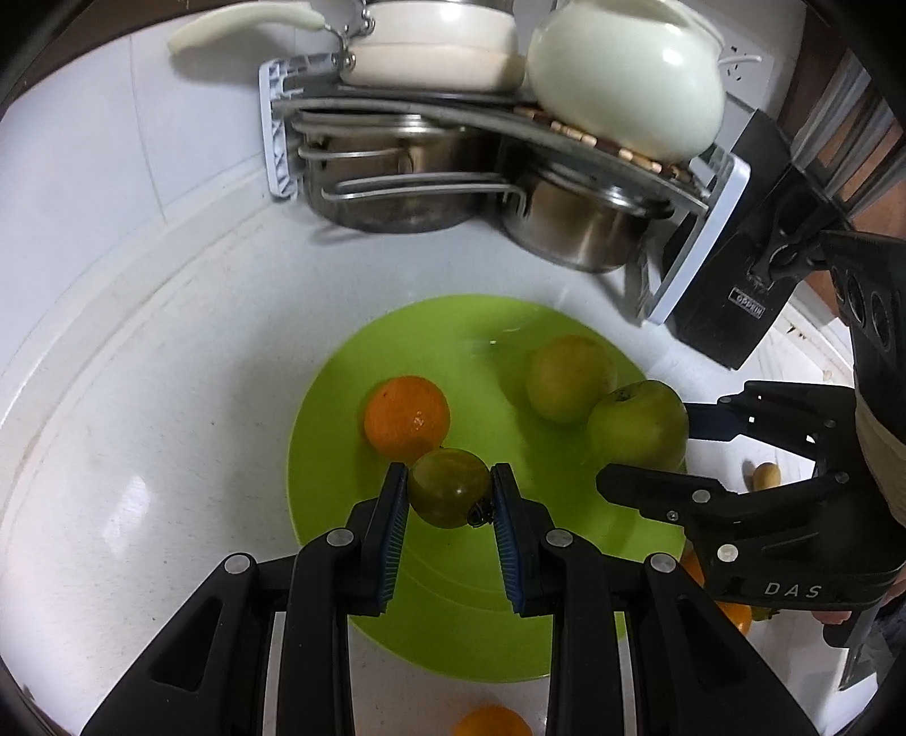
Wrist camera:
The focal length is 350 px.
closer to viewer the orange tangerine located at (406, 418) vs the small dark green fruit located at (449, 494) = small dark green fruit
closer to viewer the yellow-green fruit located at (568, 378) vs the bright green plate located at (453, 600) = bright green plate
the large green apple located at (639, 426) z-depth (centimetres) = 13
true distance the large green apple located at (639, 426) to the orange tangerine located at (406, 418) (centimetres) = 10
